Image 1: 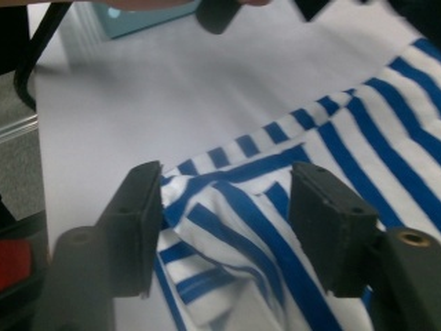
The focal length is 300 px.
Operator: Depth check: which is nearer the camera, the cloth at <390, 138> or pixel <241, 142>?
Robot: The cloth at <390, 138>.
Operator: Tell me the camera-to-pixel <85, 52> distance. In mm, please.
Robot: 248 mm.
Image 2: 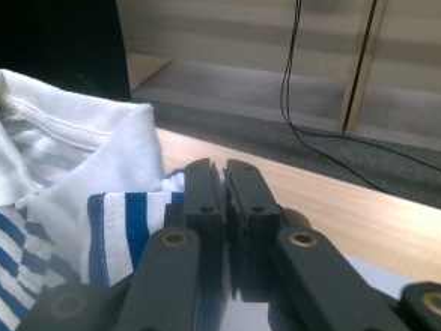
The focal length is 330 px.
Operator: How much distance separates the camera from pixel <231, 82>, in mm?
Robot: 1813 mm.
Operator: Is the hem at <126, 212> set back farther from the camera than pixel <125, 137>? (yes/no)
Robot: No.
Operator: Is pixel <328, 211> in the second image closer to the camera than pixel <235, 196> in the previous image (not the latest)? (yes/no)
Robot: No.
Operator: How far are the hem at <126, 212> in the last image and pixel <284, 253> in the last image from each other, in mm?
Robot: 49 mm.
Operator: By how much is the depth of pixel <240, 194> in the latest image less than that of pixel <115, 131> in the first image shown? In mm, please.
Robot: 105 mm.
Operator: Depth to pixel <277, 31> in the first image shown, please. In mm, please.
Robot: 242 mm.
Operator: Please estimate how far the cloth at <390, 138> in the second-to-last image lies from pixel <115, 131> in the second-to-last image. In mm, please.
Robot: 158 mm.
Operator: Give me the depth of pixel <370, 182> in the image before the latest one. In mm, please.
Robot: 146 mm.
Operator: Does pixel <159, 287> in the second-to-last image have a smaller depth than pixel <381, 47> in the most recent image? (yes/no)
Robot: Yes.
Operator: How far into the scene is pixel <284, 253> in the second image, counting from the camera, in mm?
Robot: 68 mm.
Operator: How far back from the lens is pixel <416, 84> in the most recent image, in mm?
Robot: 1187 mm.
